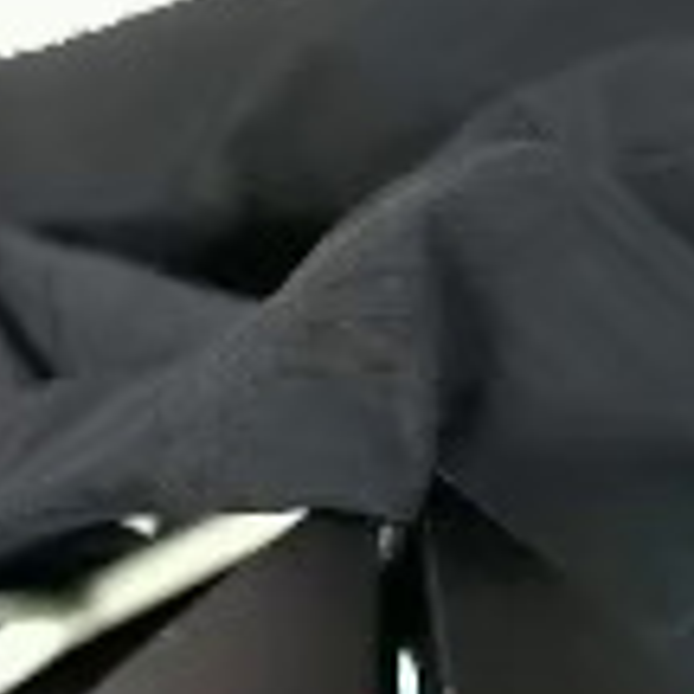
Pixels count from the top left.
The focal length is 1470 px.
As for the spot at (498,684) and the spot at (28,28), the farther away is the spot at (28,28).
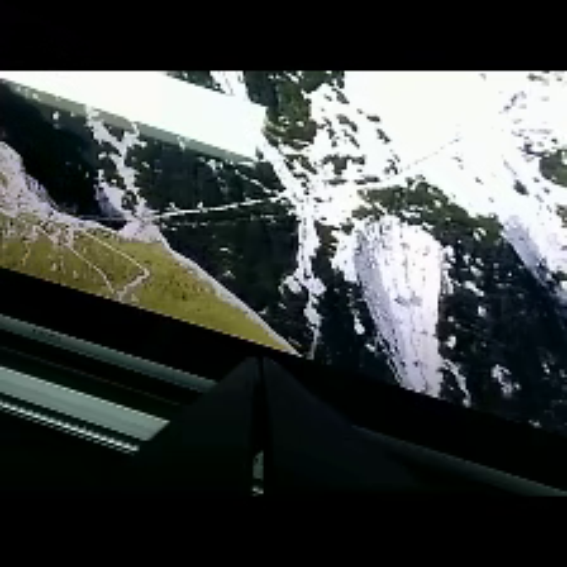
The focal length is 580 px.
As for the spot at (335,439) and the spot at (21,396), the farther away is the spot at (21,396).
